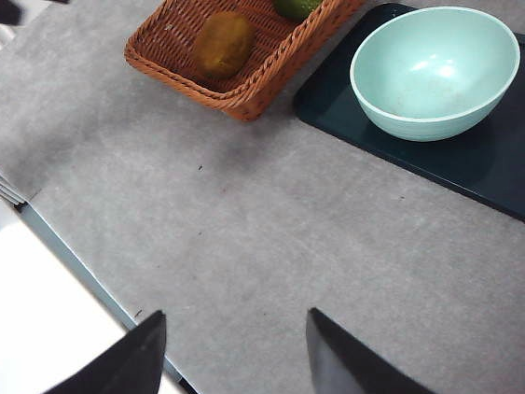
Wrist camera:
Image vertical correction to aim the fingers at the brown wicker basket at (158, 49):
up
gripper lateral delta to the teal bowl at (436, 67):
right: 18.2 cm
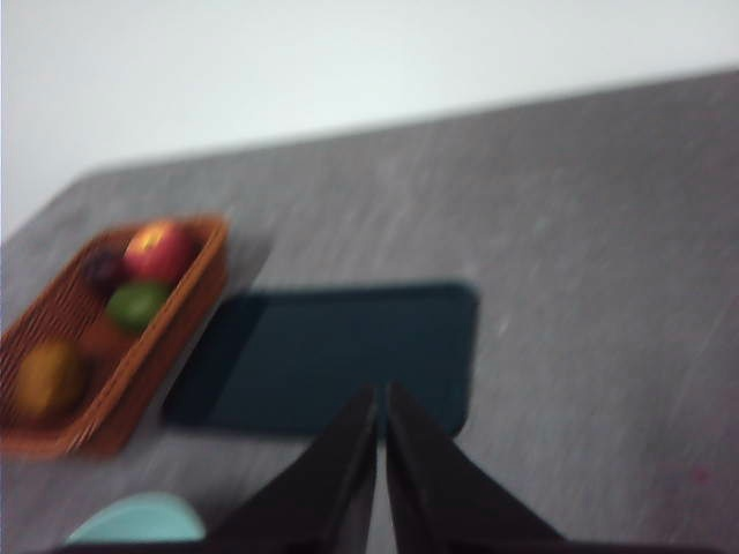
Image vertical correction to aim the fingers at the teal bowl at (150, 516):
down
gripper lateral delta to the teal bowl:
left: 14.8 cm
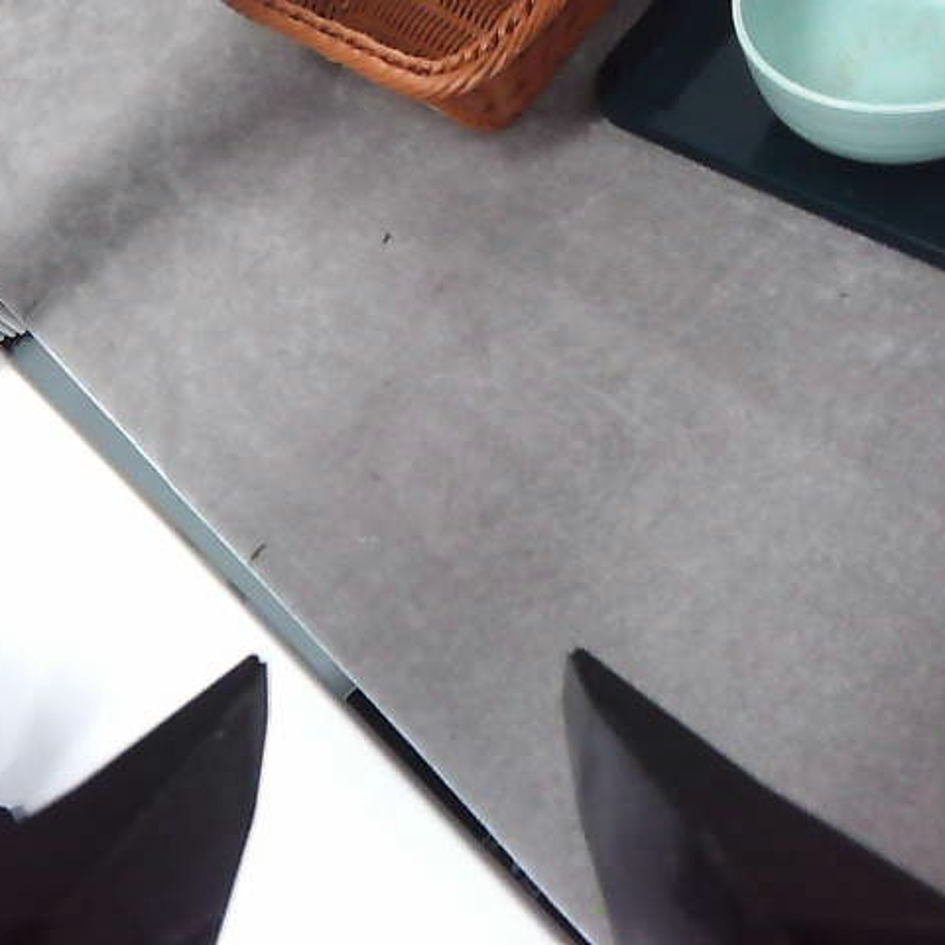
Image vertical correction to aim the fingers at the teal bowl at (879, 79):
up
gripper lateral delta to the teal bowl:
right: 18.2 cm
